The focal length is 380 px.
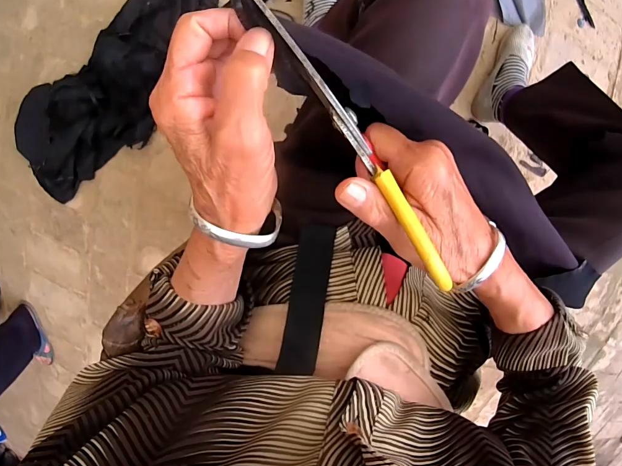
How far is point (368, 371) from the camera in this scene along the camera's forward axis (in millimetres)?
294

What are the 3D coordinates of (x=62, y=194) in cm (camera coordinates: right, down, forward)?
(-59.6, -7.3, 77.0)

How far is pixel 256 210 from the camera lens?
19.8cm

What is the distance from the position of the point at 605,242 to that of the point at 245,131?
0.399 m

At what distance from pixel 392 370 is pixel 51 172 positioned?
2.755ft

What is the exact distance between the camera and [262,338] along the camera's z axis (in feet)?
1.100

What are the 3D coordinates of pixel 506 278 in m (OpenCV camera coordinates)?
(0.130, 0.034, 0.231)

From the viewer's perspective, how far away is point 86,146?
2.399ft

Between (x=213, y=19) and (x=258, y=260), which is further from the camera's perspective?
(x=258, y=260)

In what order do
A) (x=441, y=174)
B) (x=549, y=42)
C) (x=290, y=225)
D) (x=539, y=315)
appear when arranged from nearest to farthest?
(x=441, y=174) → (x=539, y=315) → (x=290, y=225) → (x=549, y=42)

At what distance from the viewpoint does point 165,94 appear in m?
0.161

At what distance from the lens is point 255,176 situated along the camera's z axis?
0.182 metres

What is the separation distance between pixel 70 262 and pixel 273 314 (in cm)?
81.1

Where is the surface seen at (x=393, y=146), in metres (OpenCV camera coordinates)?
(0.050, -0.052, 0.223)

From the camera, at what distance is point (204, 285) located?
0.242m

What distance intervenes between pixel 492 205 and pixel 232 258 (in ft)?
0.692

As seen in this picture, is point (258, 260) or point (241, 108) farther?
point (258, 260)

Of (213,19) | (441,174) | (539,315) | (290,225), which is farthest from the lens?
(290,225)

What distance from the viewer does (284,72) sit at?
178 millimetres

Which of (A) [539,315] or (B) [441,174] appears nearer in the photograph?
(B) [441,174]

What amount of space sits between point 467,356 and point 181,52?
0.357 metres

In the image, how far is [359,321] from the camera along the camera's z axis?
31.9 cm

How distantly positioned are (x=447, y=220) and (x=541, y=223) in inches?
6.84
